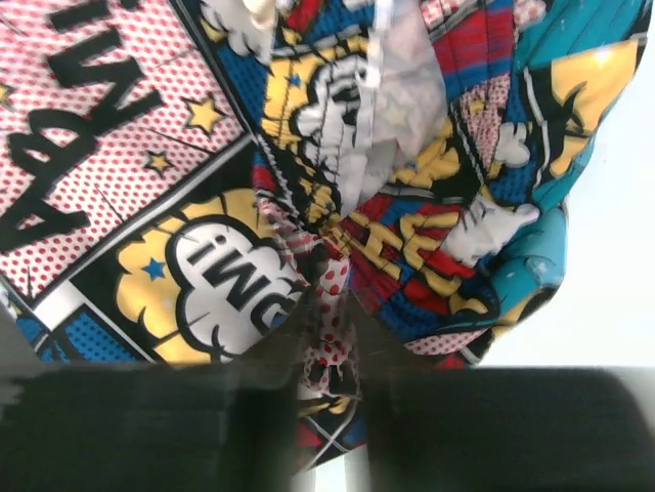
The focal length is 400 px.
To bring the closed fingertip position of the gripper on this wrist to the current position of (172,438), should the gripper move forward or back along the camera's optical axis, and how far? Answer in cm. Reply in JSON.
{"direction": "back", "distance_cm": 9.9}

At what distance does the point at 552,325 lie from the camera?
0.836 ft

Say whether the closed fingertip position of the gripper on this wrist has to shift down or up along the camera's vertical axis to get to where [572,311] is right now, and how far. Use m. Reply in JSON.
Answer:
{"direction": "down", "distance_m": 0.023}

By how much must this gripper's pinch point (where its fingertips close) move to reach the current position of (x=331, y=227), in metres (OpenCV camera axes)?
(0.001, -0.028, 0.050)

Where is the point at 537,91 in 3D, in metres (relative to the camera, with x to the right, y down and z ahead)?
(0.093, -0.071, 0.179)

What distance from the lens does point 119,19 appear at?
0.16 meters

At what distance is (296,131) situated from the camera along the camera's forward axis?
0.631ft

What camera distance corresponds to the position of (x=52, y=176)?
0.18m

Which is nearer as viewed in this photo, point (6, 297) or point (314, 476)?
point (6, 297)

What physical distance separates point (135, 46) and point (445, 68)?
0.14 meters

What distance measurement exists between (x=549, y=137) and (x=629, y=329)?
16.5cm

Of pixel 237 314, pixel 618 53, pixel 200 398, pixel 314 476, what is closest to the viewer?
pixel 200 398

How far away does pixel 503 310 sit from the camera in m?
0.19

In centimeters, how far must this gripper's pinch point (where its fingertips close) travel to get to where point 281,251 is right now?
6.7

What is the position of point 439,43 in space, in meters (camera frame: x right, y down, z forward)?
(0.052, -0.099, 0.193)

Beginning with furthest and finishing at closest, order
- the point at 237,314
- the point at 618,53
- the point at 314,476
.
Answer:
the point at 314,476 > the point at 237,314 > the point at 618,53

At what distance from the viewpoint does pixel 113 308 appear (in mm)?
194

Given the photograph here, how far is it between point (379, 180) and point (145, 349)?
0.472 feet

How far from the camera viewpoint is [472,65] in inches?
7.44

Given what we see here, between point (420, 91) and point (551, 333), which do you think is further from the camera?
point (551, 333)

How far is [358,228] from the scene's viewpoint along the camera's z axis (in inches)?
8.30

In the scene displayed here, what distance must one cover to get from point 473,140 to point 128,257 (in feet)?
0.60

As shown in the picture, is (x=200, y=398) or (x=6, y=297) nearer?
(x=200, y=398)

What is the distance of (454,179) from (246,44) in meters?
0.12

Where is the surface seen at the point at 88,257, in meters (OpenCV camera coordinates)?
(-0.117, 0.004, 0.191)

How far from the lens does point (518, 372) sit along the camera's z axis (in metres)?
0.04
